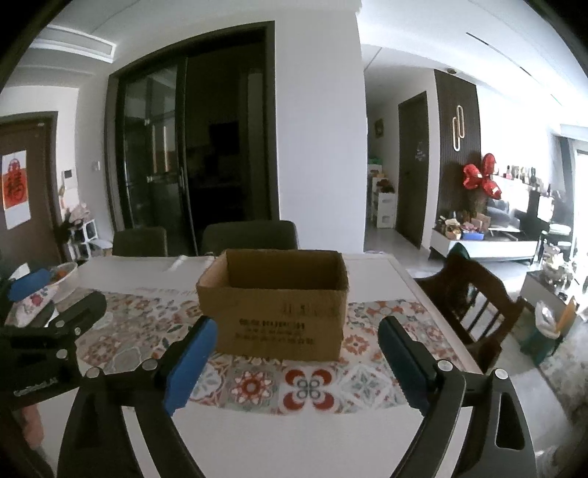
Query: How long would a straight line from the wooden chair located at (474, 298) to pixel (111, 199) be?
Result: The distance is about 97 in.
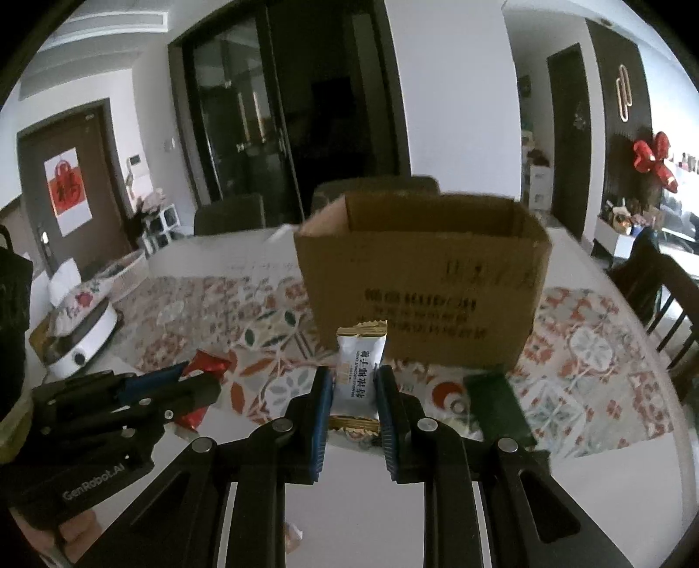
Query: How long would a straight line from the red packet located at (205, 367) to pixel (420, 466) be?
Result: The distance is about 5 in.
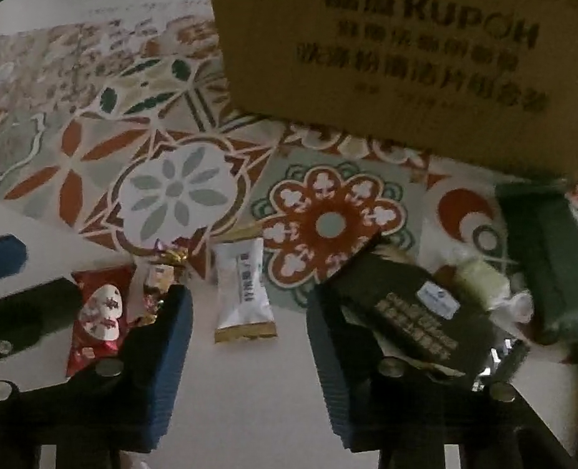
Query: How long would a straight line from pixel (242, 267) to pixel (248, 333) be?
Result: The distance is about 1 in.
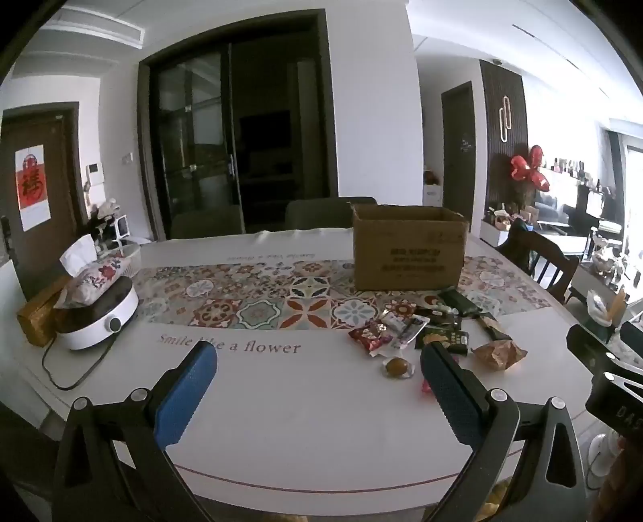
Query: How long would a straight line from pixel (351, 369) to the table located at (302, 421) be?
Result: The distance is about 4 in.
